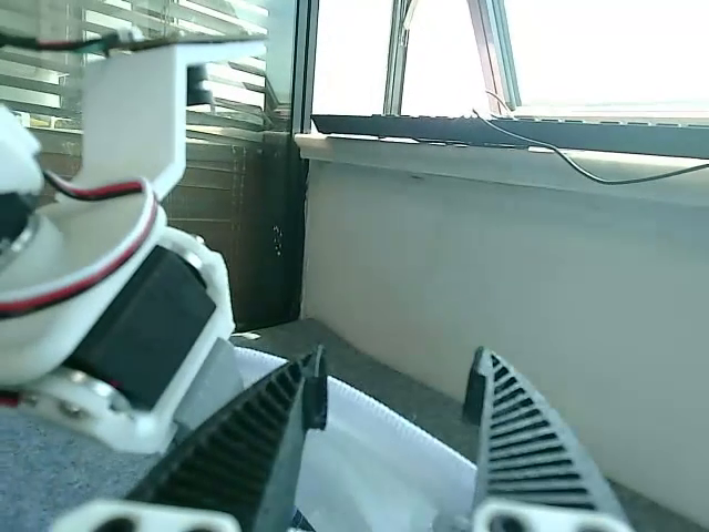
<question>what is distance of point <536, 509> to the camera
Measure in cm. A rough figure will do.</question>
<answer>7 centimeters</answer>
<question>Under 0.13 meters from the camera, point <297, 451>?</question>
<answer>yes</answer>
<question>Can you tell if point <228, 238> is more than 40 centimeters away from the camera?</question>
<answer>yes</answer>
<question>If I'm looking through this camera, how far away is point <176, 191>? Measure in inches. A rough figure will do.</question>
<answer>25 inches</answer>
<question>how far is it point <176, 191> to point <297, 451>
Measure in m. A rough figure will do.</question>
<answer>0.59 meters</answer>
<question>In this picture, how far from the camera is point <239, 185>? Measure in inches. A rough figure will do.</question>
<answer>27 inches</answer>
